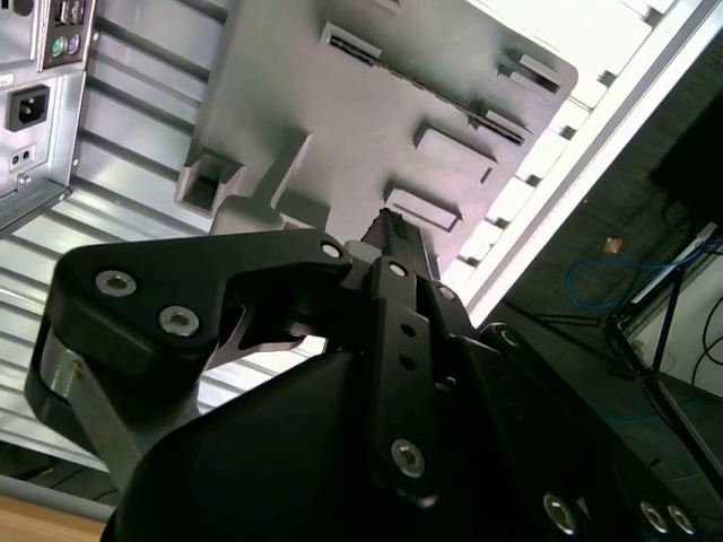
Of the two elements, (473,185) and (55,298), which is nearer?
(55,298)

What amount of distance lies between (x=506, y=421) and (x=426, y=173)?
0.261 meters

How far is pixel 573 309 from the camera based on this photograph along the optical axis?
1.385 metres

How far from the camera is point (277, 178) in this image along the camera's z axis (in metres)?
0.236

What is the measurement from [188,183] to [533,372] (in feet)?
0.853

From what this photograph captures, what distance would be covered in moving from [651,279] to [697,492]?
1400 millimetres

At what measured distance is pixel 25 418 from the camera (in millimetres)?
497

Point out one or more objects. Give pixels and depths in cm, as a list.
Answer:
- block [373, 125]: 30.6 cm

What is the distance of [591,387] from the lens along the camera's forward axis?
5.027 ft

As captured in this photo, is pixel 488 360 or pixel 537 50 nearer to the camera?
pixel 488 360

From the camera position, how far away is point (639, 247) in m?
1.264

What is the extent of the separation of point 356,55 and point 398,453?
0.249 meters

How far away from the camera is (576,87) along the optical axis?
0.966 ft

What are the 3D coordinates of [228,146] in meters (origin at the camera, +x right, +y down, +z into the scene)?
(-0.094, -0.087, 0.319)

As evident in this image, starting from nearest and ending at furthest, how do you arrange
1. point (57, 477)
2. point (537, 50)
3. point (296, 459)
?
point (296, 459) → point (537, 50) → point (57, 477)

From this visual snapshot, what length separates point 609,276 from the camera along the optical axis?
1319mm

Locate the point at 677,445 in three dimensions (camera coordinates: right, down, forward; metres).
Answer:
(1.213, 0.682, 1.692)

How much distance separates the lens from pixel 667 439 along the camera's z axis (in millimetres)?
1678
